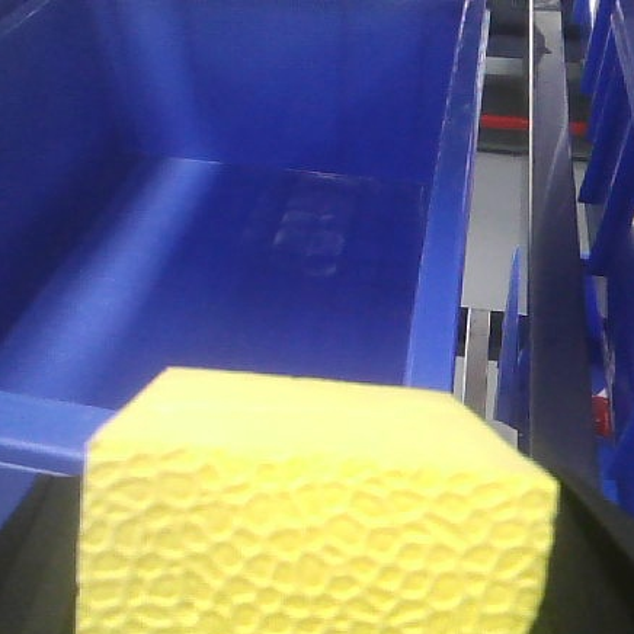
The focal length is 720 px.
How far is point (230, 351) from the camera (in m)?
0.527
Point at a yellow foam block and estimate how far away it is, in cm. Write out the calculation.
Position in the image: (316, 553)
Endpoints: (79, 533), (553, 533)
Size in pixels = 553 - 79 = 474 px
Real size ≈ 5.2 cm
Distance from the camera = focal length · real size / size in pixels = 720 · 5.2 / 474 = 7.9 cm
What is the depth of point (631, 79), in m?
0.465
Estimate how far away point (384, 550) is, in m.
0.079
